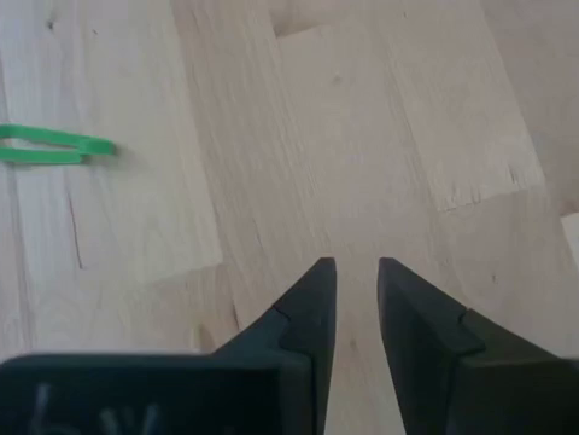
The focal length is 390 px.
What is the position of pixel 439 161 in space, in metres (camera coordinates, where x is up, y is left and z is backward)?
(0.024, -0.064, -0.163)

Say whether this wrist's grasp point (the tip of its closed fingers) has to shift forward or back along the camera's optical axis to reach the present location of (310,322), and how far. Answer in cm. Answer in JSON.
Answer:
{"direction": "back", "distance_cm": 3.9}

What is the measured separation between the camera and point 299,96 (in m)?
0.179

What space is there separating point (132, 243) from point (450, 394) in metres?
0.155

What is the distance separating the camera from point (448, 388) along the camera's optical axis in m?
0.064

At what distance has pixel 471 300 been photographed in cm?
15.3

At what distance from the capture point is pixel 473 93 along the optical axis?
16.5cm

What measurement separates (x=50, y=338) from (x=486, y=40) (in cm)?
23.7

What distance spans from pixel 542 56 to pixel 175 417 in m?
0.195

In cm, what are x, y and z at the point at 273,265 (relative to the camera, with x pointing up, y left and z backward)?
(-2.0, 0.7, -17.0)

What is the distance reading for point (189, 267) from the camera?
176 millimetres

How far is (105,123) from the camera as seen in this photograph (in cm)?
19.5

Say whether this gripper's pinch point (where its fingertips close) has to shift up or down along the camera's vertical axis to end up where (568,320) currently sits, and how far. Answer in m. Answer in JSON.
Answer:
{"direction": "down", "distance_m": 0.022}

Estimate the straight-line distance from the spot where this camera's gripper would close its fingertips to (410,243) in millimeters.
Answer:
62

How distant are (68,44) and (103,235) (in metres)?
0.101

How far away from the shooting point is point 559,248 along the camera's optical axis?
14.9 cm

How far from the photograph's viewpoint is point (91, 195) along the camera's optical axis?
0.190 metres

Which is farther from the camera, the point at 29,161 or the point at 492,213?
the point at 29,161

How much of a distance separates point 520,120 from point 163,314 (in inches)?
6.90

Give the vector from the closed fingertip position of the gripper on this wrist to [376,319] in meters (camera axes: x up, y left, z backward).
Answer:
(-0.023, -0.017, -0.050)

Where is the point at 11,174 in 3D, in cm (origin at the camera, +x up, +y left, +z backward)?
(2.1, 13.5, -20.0)

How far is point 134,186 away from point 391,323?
0.459 feet

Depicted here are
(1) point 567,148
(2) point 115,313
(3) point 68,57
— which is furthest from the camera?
(3) point 68,57

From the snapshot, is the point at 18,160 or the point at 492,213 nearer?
the point at 492,213

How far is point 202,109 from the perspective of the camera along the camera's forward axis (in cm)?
18.7

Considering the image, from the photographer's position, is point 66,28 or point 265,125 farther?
point 66,28

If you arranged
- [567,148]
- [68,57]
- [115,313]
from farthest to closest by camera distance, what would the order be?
[68,57] > [115,313] > [567,148]
